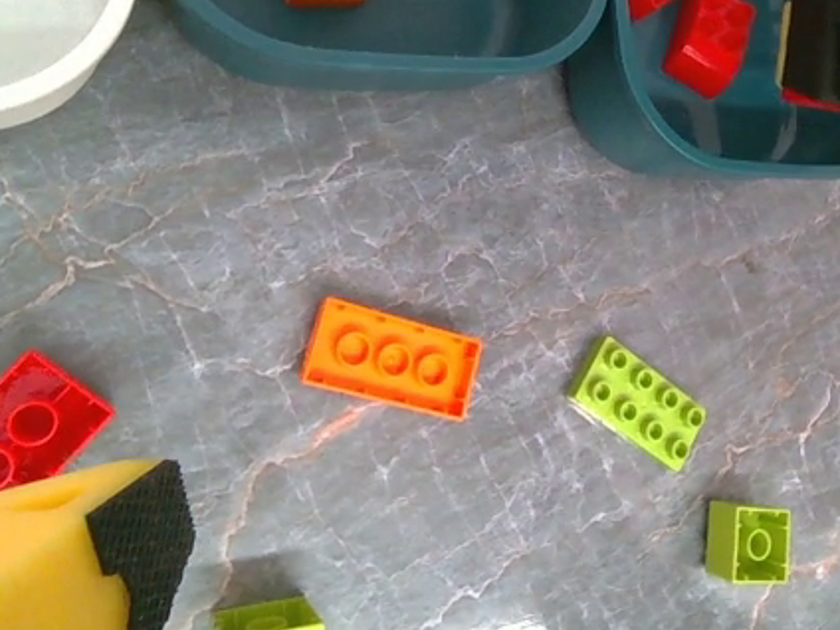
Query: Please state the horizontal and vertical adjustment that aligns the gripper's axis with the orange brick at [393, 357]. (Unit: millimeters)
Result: The alignment correction needed for the orange brick at [393, 357] in the tool frame is 57 mm to the left and 107 mm down.
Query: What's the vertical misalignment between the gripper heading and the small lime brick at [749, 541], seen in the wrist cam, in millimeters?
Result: Move 209 mm down.
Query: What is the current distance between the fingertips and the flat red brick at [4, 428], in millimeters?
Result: Something like 209 mm.
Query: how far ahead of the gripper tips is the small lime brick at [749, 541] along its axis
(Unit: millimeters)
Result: I'd say 177 mm.
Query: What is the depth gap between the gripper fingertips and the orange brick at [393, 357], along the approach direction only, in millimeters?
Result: I'd say 173 mm.
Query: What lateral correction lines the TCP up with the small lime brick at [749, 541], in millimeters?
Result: For the small lime brick at [749, 541]: 92 mm to the right.
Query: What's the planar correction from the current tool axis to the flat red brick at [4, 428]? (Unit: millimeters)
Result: The in-plane displacement from the gripper axis to the flat red brick at [4, 428] amounts to 159 mm to the left and 85 mm down.
